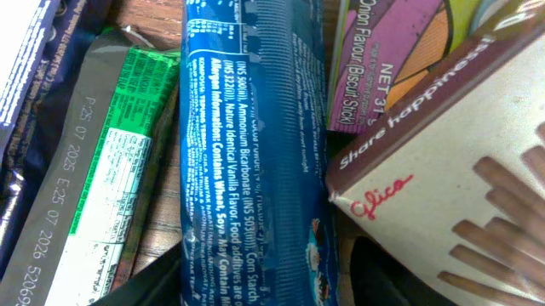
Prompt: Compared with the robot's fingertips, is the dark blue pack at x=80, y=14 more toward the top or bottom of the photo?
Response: top

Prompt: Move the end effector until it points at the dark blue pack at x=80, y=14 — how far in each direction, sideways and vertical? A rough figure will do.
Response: 6 centimeters to the left and 7 centimeters up

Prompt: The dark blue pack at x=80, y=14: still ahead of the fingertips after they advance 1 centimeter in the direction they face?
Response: yep

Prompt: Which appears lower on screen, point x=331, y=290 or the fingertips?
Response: point x=331, y=290

